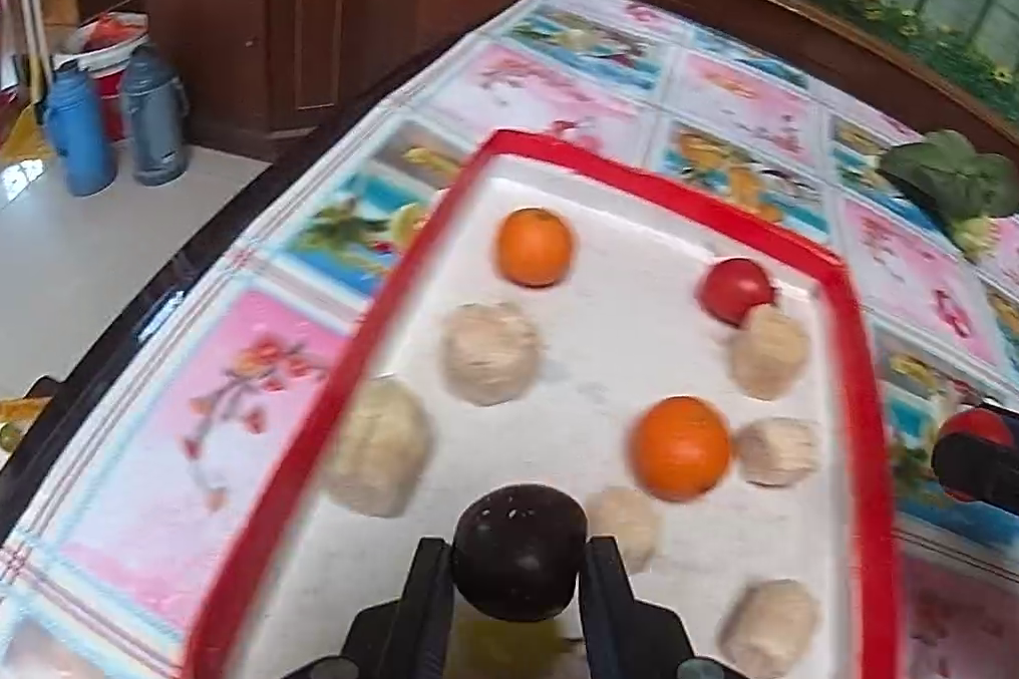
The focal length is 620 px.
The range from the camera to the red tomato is 0.262 m.
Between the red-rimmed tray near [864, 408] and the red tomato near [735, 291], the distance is 0.078 m.
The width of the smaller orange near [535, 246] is 0.035 m.
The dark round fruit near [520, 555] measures 0.026 m across.
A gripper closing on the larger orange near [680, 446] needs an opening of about 0.037 m.
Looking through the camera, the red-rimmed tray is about 0.238 m away.
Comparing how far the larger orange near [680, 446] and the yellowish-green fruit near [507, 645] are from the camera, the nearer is the yellowish-green fruit.
